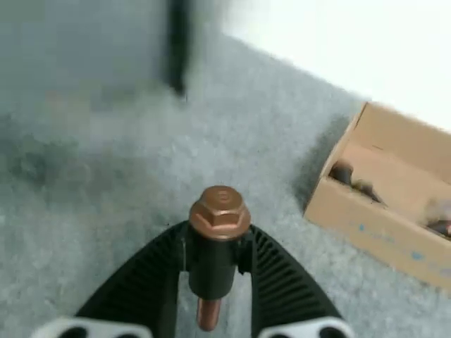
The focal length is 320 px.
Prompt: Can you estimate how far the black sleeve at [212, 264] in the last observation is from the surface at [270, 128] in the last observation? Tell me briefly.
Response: About 0.285m, straight-line.

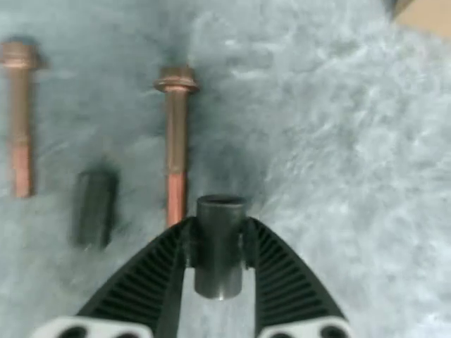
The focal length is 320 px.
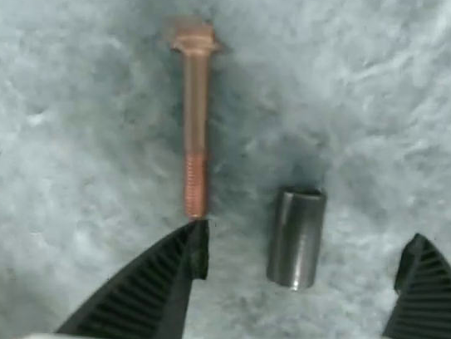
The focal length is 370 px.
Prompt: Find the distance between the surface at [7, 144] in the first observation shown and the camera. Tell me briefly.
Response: Looks like 0.302m.

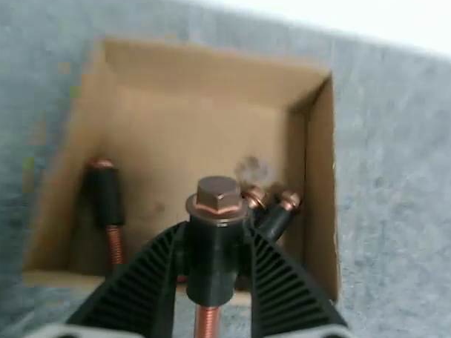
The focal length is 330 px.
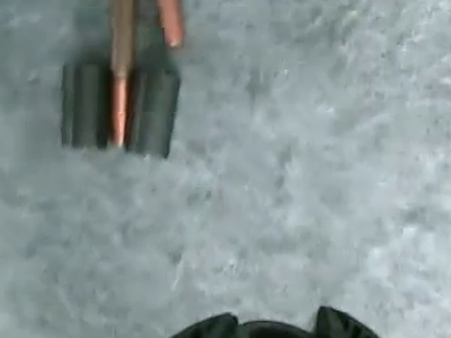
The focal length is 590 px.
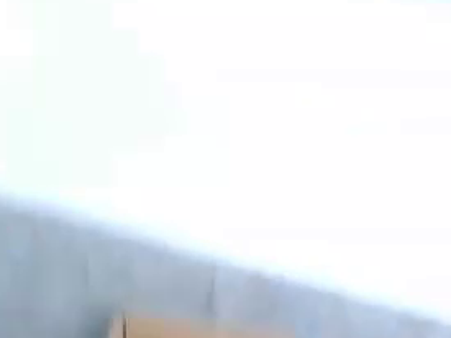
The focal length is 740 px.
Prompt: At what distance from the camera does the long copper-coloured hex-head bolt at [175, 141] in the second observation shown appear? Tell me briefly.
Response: Its depth is about 0.151m.

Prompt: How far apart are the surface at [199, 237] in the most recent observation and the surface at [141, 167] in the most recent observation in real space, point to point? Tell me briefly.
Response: Close to 0.065m.

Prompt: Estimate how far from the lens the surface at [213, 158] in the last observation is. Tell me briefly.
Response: Its depth is about 0.470m.

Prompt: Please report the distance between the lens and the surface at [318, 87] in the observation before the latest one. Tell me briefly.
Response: That's 0.246m.

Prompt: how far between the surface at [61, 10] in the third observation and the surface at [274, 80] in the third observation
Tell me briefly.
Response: Roughly 0.091m.

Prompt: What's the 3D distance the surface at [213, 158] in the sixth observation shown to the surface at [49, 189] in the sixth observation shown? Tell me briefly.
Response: Just about 0.129m.

